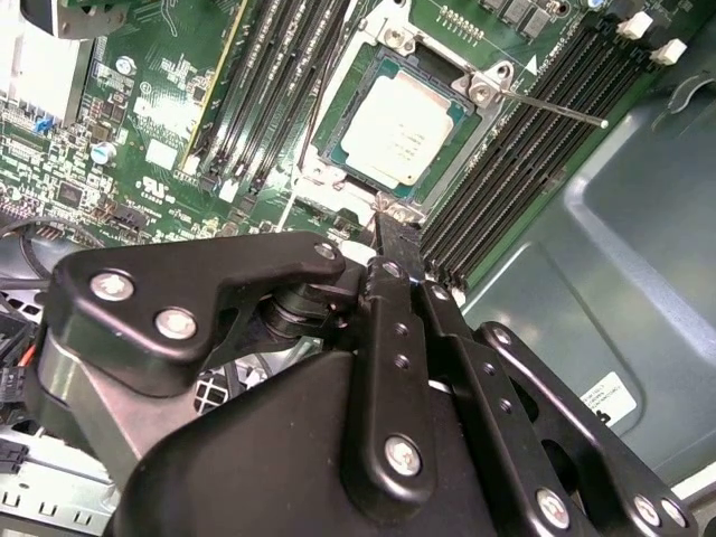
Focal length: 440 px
Input: Give me the width of the cpu seen at <398, 133>, please. Roughly is fine. Reply in plain English.
Output: Best guess: 4 centimeters.
Input: From the camera's point of view, which is nearer: the cpu seen at <398, 133> or the thin locking lever seen at <553, 109>? Reply in plain English.
Output: The thin locking lever is the nearer one.
Input: Measure the straight-line distance from the cpu seen at <398, 133> to the thin locking lever seen at <553, 109>. Roughly is fine. Reply in plain English.
Output: Looks like 7 centimeters.
